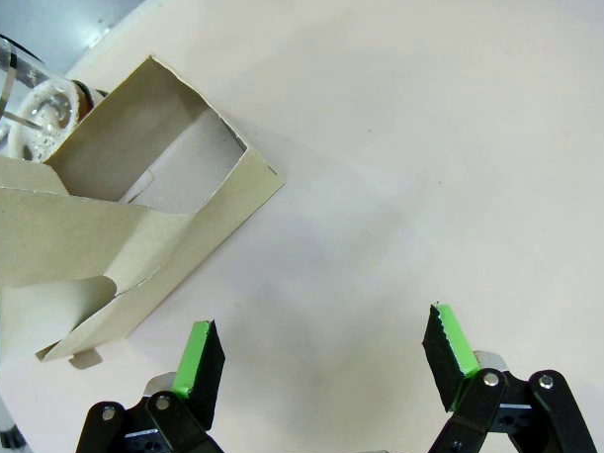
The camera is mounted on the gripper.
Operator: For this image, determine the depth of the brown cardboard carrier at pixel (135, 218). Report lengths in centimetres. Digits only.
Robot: 13.8
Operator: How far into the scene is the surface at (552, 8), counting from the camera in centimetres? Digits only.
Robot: 22.2
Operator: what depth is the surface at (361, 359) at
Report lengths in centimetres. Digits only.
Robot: 22.8
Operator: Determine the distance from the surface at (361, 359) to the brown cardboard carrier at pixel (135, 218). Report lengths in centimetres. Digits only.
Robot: 16.9
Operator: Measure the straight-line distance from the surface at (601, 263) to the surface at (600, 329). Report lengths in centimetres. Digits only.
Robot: 5.2
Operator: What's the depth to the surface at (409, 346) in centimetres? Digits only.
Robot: 22.4
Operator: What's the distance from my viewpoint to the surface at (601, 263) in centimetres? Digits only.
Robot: 20.5
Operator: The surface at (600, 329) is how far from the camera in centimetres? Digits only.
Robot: 20.0
